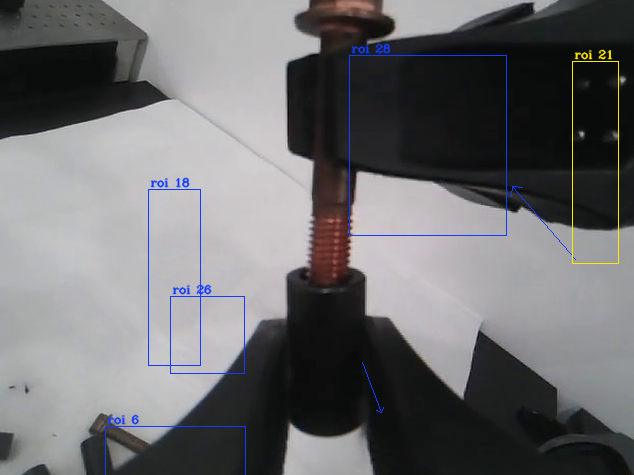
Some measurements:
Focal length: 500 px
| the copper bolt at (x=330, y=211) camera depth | 103 millimeters |
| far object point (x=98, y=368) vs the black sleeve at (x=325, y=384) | Point (x=98, y=368) |
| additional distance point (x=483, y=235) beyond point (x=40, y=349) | 233 millimeters |
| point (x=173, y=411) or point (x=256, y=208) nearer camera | Point (x=173, y=411) |
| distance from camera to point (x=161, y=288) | 509 millimeters |
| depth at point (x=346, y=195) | 103 millimeters |
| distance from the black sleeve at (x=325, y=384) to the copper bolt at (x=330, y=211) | 36 millimeters |
